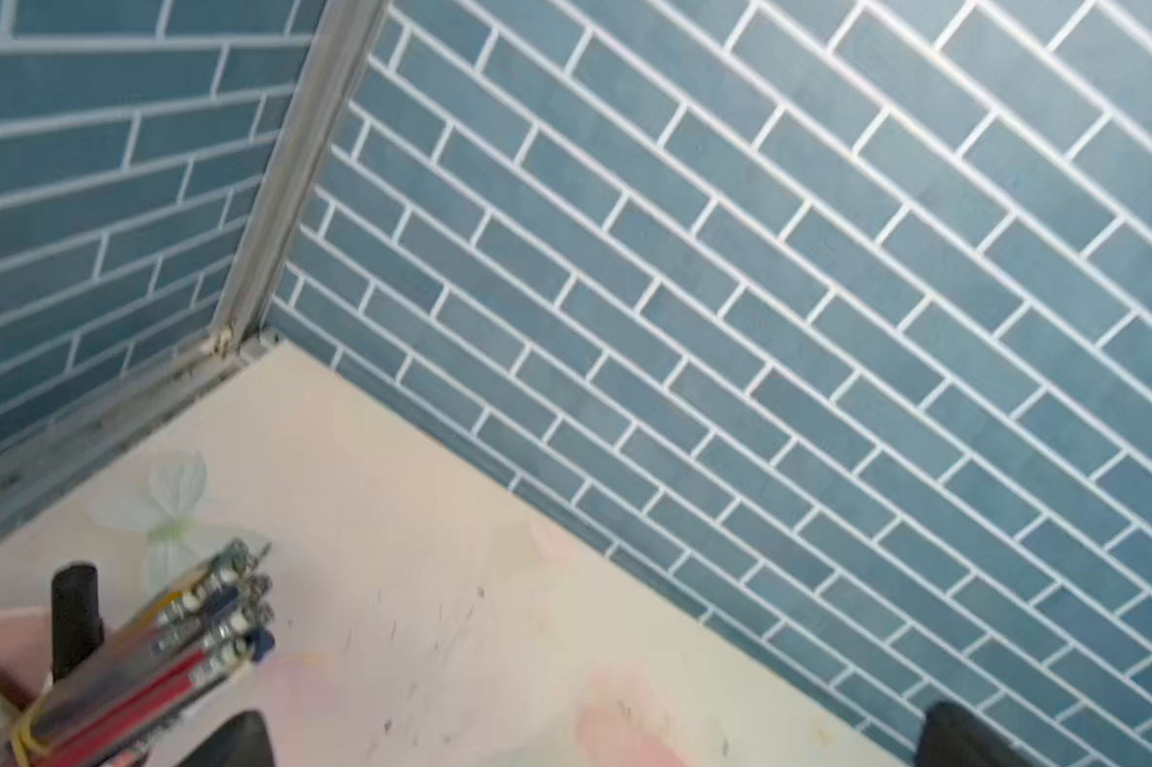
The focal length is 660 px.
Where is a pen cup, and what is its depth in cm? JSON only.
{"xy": [0, 645], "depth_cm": 26.6}
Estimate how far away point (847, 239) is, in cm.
53.4
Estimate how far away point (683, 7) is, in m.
0.49
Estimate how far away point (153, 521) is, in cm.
44.0
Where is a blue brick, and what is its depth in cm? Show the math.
Pixel: (985, 49)
Edges: (958, 28), (1083, 133)
Size in pixels = sqrt((1083 - 958)^2 + (133 - 28)^2) = 163 px
Actual size: about 11.7 cm
Depth = focal length * actual size / size in pixels = 660 * 11.7 / 163 = 47.4 cm
